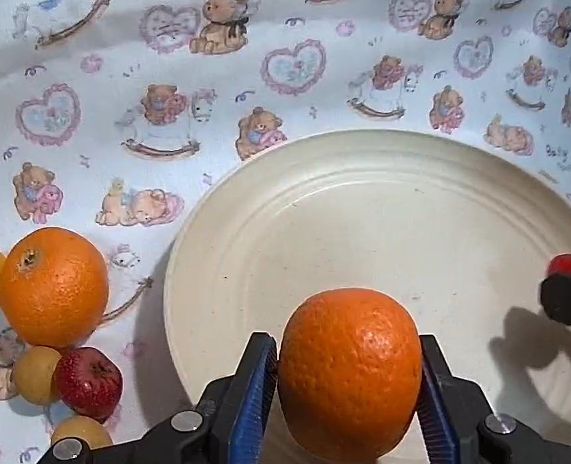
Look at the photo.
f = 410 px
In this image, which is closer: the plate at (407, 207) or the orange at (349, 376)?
orange
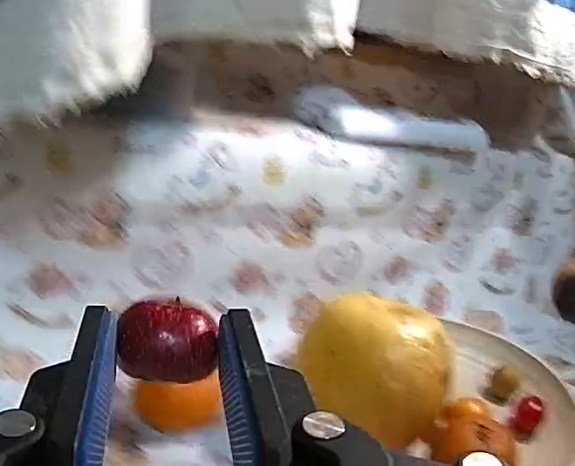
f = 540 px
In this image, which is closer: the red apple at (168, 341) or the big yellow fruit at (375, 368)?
red apple
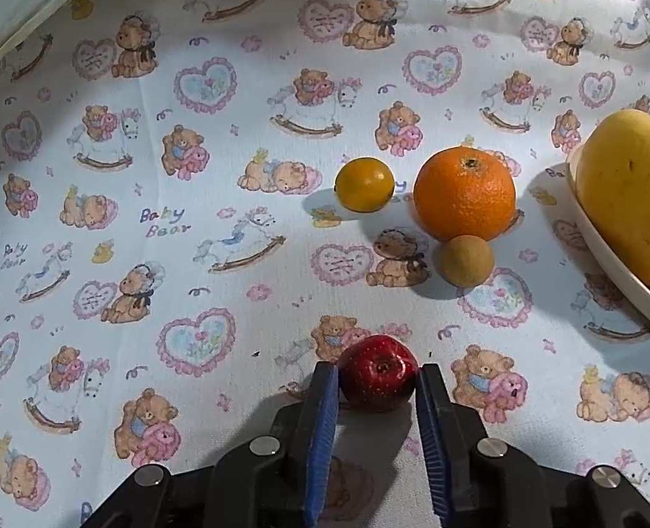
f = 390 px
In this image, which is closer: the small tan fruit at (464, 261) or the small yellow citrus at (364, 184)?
small tan fruit
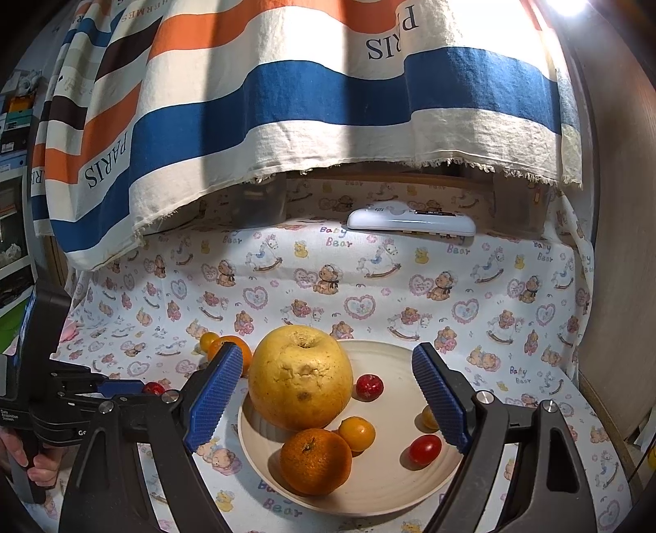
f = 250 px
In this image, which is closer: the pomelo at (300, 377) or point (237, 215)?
pomelo at (300, 377)
